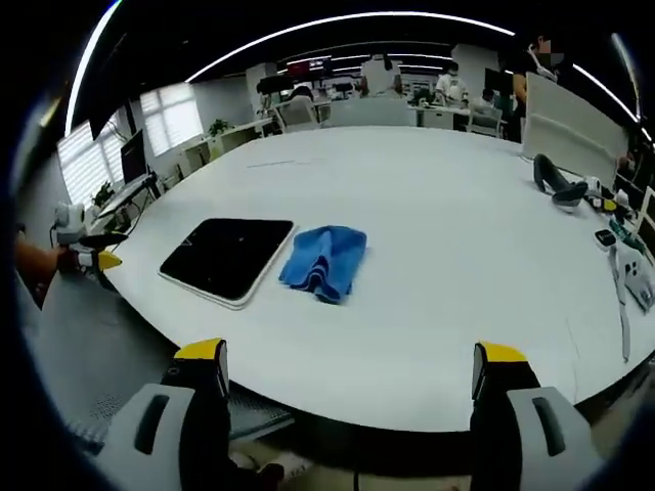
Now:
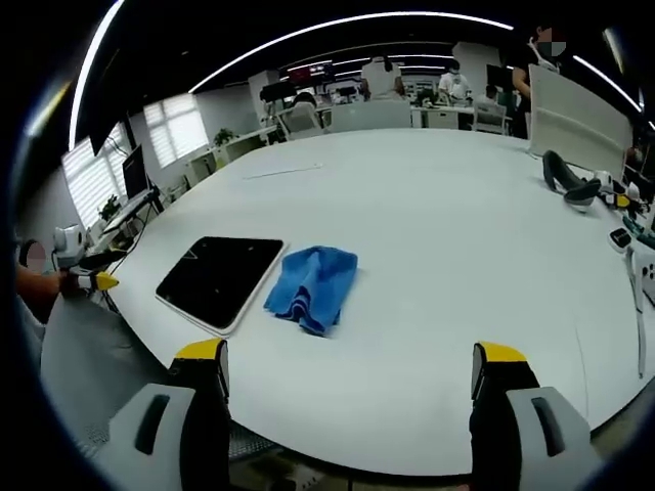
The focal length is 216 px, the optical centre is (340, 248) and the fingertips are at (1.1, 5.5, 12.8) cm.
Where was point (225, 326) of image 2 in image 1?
[238, 298]
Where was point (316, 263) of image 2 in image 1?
[329, 240]
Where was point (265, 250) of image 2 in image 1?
[275, 231]
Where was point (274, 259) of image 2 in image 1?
[285, 238]
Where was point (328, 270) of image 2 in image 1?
[339, 246]
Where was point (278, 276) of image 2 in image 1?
[291, 252]
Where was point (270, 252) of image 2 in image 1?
[280, 233]
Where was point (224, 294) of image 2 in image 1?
[235, 269]
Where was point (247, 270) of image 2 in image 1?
[258, 248]
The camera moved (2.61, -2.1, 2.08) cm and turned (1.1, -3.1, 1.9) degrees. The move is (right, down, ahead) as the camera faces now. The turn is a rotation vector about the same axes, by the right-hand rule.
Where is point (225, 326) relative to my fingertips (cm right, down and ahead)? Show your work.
Same point in image 1: (238, 298)
Lens distortion: too large to triangulate
Estimated depth ~ 19.9 cm
Right of the camera ~ -12.4 cm
Down from the camera ~ 8.5 cm
Offset = (right, down, depth) - fingertips = (-12.4, 8.5, 19.9) - (1.1, 5.5, 12.8) = (-13.5, 3.0, 7.1) cm
If I closed now, would that point be between the fingertips? no
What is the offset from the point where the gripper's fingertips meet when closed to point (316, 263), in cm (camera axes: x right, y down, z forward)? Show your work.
Same point in image 1: (329, 240)
Lens distortion: small
Corrected for the turn = (329, 240) rotated by (-1.1, 3.1, -1.9) degrees = (341, 244)
Disparity in x = 341 - 316 = 25 px
Pixels from centre = 341 - 340 = 1 px
Depth = (focal length * move right - pixels from centre * move ahead) / disparity = (216 * 2.61 - 1 * 2.08) / 25 = (563.76 - 2.08) / 25 = 561.68 / 25 = 22.5 cm
Right of the camera = (x - centre x) * depth / focal length = (316 - 340) * 22.5 / 216 = -2.5 cm
Down from the camera = (y - centre y) * depth / focal length = (263 - 248) * 22.5 / 216 = 1.6 cm
Offset = (right, down, depth) - fingertips = (-2.5, 1.6, 22.5) - (1.1, 5.5, 12.8) = (-3.6, -3.9, 9.7) cm
If I closed now, would that point be between the fingertips? no
